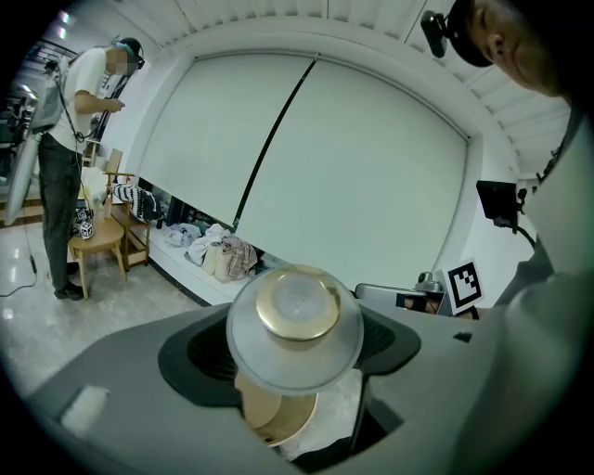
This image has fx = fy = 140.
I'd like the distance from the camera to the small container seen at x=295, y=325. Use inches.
2.8 in
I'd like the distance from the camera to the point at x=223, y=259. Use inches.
35.7 in
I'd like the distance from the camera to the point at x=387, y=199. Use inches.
37.1 in
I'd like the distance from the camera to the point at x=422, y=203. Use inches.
35.5 in
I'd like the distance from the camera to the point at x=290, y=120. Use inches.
36.9 in
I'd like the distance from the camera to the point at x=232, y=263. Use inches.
37.1 in
